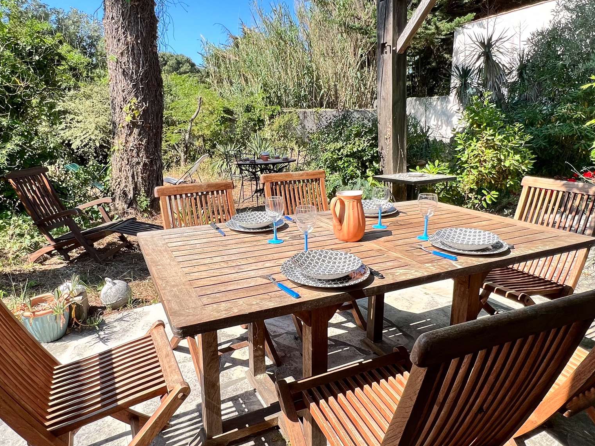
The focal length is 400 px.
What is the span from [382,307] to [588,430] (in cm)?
107

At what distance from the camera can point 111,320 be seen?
289 cm

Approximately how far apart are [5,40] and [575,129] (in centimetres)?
804

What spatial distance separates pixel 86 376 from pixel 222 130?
23.1 feet

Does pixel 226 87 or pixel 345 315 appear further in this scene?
pixel 226 87

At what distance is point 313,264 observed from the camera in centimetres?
160

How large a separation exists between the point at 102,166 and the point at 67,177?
66 centimetres

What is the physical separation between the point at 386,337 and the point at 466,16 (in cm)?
976

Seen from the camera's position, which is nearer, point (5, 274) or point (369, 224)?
point (369, 224)

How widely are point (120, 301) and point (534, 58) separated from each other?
8.12 meters

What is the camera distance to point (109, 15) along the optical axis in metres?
4.61

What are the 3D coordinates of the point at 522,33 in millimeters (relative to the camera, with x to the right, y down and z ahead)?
(4520, -3857, 8181)

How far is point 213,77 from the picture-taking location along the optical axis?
1069 centimetres

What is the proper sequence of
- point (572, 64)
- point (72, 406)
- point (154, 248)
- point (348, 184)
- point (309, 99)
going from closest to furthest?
point (72, 406) → point (154, 248) → point (348, 184) → point (572, 64) → point (309, 99)

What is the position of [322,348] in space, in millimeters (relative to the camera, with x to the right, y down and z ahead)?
(101, 536, 1744)

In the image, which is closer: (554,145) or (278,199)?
(278,199)

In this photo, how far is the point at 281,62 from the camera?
9.55 m

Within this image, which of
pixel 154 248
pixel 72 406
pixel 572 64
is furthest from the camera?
pixel 572 64

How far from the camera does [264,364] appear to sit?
211cm

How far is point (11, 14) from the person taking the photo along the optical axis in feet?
16.8

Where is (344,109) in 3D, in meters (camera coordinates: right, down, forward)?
(0.91, -2.29, 7.93)

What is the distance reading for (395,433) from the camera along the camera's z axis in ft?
3.01

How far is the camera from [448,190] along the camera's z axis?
549 centimetres
